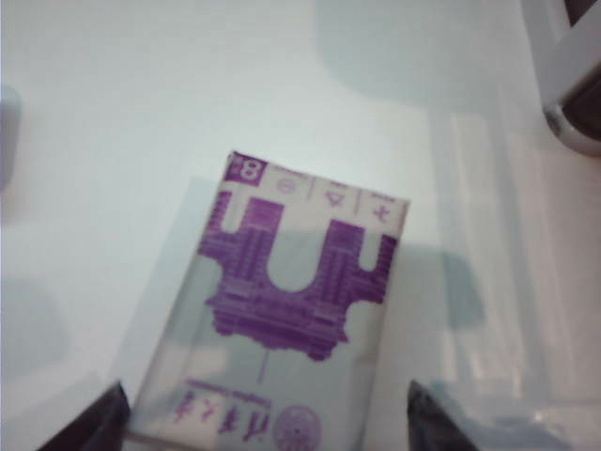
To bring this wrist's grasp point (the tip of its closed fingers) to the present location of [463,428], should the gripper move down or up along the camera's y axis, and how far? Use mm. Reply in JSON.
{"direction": "down", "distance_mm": 22}

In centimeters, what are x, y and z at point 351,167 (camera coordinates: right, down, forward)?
(1.6, -2.1, 15.3)

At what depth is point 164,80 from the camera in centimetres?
15.7

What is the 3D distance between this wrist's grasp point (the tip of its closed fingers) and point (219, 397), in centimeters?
1.1

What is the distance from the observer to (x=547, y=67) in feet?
0.559

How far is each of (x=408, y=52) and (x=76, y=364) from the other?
0.162m

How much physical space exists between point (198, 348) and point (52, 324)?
5.6cm

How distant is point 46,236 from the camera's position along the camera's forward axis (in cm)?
13.4

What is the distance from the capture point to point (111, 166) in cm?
14.4

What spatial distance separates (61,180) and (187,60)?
0.063 metres

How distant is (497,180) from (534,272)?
0.036 metres

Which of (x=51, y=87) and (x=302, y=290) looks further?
(x=51, y=87)

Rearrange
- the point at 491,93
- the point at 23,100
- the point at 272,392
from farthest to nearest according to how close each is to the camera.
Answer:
the point at 491,93
the point at 23,100
the point at 272,392

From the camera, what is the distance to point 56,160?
142 millimetres

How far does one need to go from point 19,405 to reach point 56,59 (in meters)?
0.116

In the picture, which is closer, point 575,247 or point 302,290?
point 302,290

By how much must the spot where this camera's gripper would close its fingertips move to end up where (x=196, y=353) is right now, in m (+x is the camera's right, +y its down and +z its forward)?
(-0.017, -0.008, 0.005)

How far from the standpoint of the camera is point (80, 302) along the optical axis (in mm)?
128

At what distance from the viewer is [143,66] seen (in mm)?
158

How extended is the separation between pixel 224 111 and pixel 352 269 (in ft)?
0.268

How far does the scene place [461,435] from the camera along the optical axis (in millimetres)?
79

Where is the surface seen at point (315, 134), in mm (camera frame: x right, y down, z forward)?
(3, -34, 156)

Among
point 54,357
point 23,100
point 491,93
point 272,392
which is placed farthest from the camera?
point 491,93

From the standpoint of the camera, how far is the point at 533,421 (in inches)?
5.15

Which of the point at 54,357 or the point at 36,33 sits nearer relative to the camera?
the point at 54,357

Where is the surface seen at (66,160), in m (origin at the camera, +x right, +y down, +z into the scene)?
(-0.081, -0.022, 0.143)

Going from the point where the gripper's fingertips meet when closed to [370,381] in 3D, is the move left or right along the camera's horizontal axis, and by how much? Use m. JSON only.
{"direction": "right", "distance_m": 0.024}
